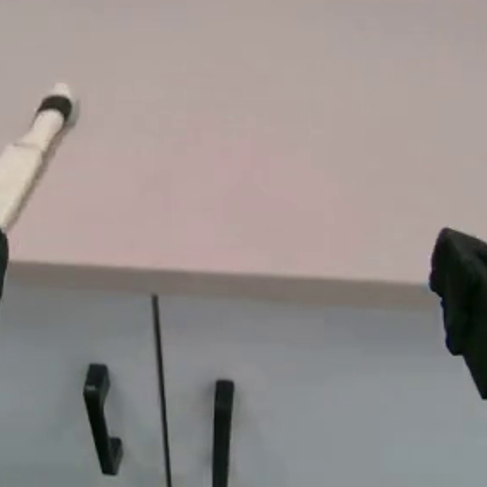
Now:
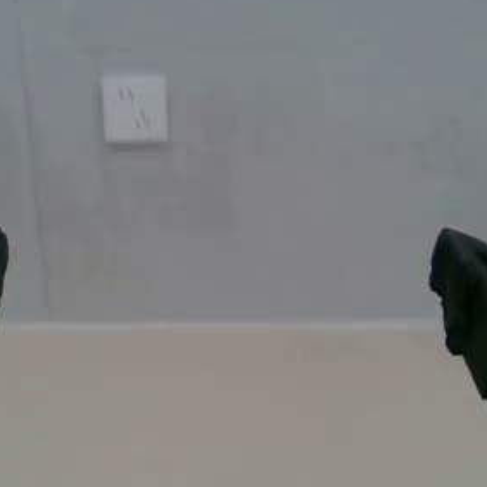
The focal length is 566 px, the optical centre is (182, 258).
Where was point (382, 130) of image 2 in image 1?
out of view
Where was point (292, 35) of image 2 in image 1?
out of view
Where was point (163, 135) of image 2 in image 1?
out of view
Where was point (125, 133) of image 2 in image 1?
out of view
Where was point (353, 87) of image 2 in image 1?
out of view
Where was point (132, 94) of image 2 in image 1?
out of view
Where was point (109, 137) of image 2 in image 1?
out of view
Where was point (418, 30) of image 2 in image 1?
out of view
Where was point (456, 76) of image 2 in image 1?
out of view
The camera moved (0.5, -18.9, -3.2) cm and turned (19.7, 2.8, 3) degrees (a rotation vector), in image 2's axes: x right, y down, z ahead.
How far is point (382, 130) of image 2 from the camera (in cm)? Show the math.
Same point in image 1: out of view, so can't triangulate
Depth ~ 71.1 cm
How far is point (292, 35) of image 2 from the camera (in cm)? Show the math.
Same point in image 1: out of view, so can't triangulate
Depth ~ 67.9 cm
